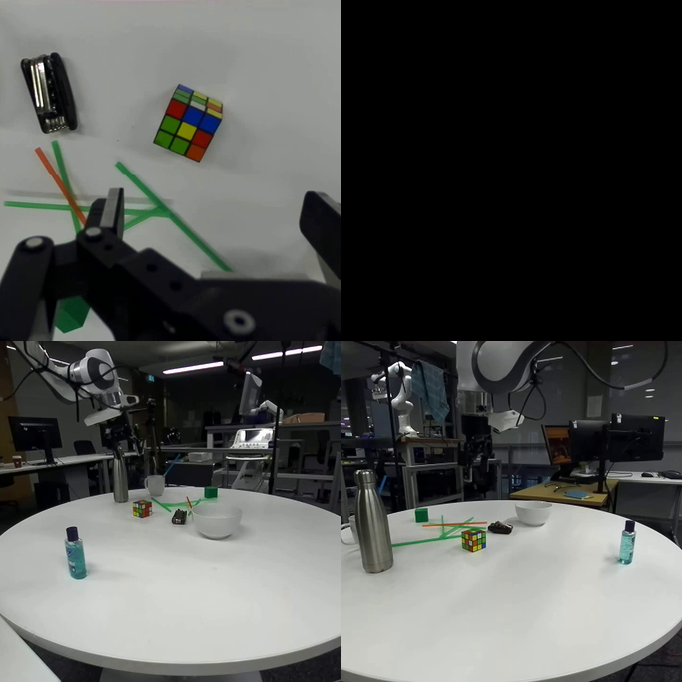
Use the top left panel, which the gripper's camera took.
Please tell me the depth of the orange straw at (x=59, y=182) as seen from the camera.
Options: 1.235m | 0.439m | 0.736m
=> 0.439m
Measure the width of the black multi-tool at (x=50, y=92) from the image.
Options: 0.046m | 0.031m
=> 0.046m
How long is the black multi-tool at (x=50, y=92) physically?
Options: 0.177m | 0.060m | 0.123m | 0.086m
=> 0.086m
